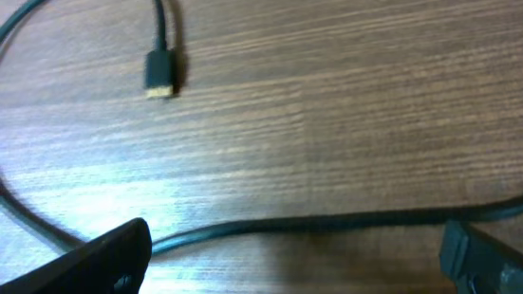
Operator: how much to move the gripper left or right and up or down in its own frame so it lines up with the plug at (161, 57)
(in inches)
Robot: left by 3.0; up by 1.3
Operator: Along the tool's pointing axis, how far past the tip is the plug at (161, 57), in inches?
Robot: 3.7
